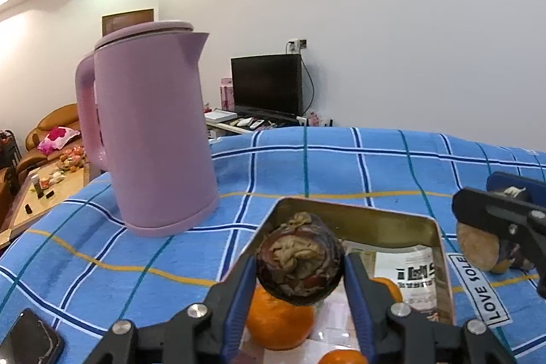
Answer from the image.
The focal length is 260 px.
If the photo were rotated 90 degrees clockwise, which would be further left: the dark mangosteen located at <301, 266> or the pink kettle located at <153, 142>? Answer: The dark mangosteen.
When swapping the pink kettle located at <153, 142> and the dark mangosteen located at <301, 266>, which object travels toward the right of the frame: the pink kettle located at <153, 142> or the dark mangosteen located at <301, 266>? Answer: The pink kettle.
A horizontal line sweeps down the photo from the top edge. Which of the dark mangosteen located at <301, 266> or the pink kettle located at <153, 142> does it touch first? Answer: The pink kettle.
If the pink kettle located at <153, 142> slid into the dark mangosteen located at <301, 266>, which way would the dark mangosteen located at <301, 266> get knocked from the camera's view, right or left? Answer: Right.
